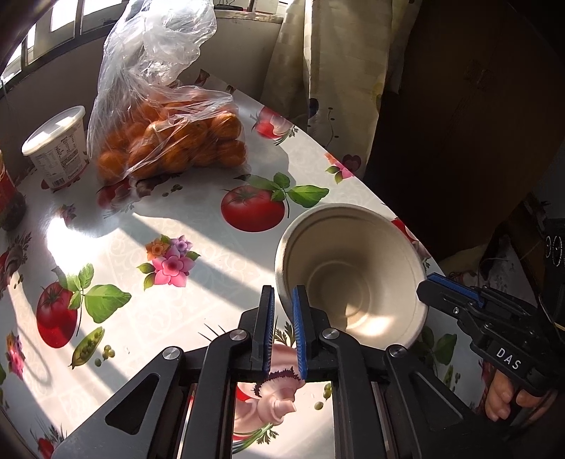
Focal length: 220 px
### Estimate the true distance between the spot at x=313, y=227 and the spot at x=101, y=171. I need it in centimetres.
My estimate is 24 cm.

### Estimate the true distance between the spot at x=162, y=107 and the spot at x=281, y=308. I need it in centimetres.
My estimate is 26 cm.

### Estimate the true distance between the spot at x=191, y=257 and the spot at x=384, y=104. I need it in centimetres.
My estimate is 88 cm.

### Work out which of the spot at x=313, y=227 and the spot at x=384, y=104 is closer to the camera.
The spot at x=313, y=227 is closest.

### Note to self: check how much farther the spot at x=191, y=257 is from the camera than the spot at x=266, y=320. I need it in centimetres.
It's 9 cm farther away.

### Tell me how far into the scene the spot at x=281, y=308 sits, measured from the camera. I need it in centimetres.
The camera is 17 cm from the spot at x=281, y=308.

